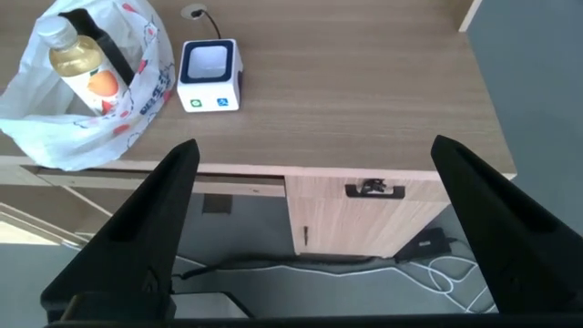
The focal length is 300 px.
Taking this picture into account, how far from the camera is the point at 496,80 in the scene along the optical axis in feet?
4.951

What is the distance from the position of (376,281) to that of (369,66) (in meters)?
0.762

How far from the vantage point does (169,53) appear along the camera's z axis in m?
0.550

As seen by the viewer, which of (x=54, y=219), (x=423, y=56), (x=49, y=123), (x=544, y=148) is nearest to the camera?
(x=49, y=123)

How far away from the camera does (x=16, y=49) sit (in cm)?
60.4

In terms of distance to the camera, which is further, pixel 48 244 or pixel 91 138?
pixel 48 244

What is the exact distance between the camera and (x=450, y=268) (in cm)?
102.7

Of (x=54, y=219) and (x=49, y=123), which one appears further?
(x=54, y=219)

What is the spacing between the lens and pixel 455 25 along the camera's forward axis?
613 millimetres

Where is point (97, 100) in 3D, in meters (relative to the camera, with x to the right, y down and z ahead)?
(-0.293, -0.094, 0.448)

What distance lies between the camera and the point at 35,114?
50.5 centimetres

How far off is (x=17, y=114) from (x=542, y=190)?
5.403ft

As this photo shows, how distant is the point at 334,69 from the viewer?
569 millimetres

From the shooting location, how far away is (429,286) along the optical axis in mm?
1008

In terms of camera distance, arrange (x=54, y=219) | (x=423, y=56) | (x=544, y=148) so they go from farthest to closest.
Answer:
(x=544, y=148), (x=54, y=219), (x=423, y=56)

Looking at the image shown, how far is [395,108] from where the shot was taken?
521 millimetres

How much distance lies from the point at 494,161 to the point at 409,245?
67.8 cm

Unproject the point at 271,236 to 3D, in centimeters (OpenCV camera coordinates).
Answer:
(-7.3, 27.1, 108.8)

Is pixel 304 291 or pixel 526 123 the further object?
pixel 526 123

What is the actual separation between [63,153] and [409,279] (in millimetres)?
1037

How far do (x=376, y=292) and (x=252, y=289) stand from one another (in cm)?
42.2

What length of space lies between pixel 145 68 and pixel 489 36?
1880 mm

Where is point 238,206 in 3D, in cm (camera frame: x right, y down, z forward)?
(-20.5, 17.0, 115.2)
